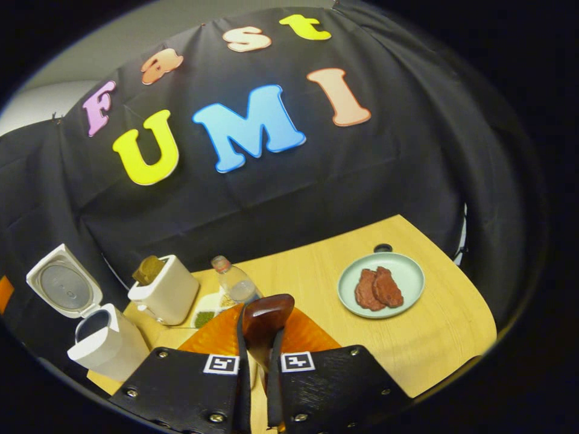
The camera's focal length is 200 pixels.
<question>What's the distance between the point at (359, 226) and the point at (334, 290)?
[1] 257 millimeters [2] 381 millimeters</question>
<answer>2</answer>
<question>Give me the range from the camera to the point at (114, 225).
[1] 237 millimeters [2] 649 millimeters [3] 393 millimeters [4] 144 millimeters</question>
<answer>2</answer>
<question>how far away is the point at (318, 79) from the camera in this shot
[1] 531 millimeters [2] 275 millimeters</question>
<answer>1</answer>
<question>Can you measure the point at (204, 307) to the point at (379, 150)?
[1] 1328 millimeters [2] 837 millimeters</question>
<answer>2</answer>
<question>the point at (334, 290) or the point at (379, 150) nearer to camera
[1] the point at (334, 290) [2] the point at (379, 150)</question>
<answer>1</answer>
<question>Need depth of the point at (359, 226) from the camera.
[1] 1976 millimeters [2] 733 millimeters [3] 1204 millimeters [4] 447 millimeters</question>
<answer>2</answer>
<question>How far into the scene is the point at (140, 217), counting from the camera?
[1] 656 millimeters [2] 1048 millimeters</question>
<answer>1</answer>
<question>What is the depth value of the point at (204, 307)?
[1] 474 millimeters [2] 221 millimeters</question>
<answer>1</answer>
